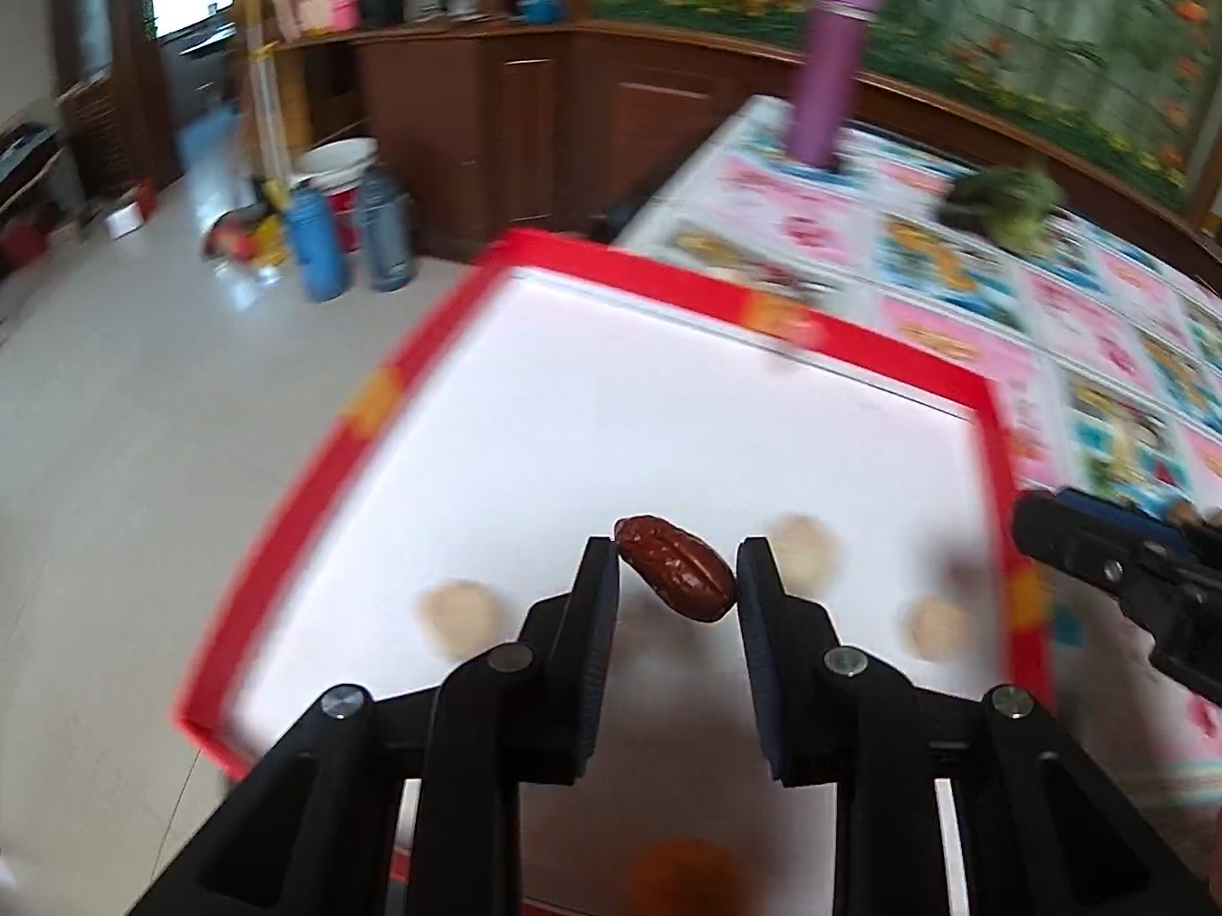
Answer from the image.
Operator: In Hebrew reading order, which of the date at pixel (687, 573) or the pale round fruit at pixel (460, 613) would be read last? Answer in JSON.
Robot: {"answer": "the pale round fruit"}
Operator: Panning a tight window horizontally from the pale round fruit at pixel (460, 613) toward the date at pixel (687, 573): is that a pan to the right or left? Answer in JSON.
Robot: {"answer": "right"}
